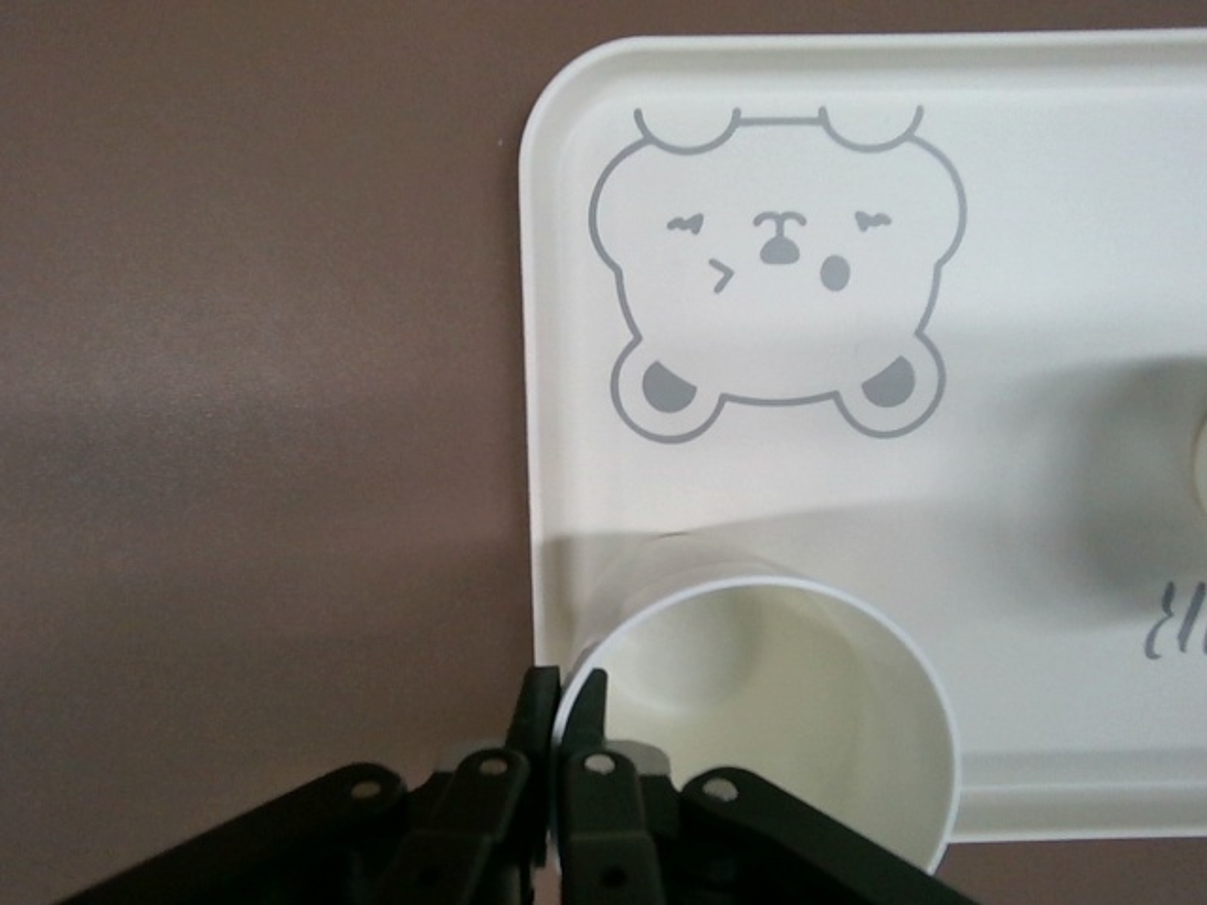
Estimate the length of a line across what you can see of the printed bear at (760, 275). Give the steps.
Real size ≈ 9.0 cm
Edge pixels: (616, 277), (940, 274)
Size in pixels = √((940 − 616)² + (277 − 274)²) = 324 px
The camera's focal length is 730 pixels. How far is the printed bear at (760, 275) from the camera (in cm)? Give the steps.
Distance = focal length × real size ÷ size in pixels = 730 × 9.0 ÷ 324 = 20.3 cm
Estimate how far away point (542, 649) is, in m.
0.205
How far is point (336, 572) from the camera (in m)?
0.210
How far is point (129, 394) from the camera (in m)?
0.205
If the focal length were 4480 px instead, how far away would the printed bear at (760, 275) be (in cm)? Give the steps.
Distance = focal length × real size ÷ size in pixels = 4480 × 9.0 ÷ 324 = 124.4 cm
